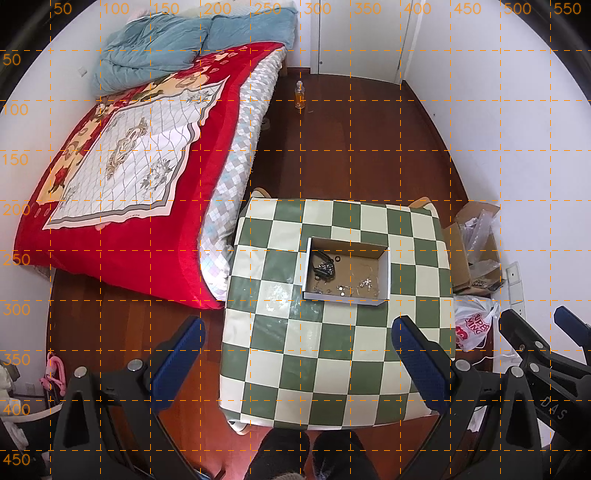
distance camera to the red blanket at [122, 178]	63.4 cm.
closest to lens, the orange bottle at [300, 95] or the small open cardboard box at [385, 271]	The small open cardboard box.
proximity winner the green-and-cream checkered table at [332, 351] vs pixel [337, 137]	The green-and-cream checkered table at [332, 351].
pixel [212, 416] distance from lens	74.3 cm.
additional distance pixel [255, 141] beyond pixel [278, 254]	20.9 cm.
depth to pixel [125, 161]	67.4 cm.
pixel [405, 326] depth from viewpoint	9.8 cm.
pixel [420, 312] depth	48.1 cm.
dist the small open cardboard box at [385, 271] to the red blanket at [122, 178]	92.7 cm.
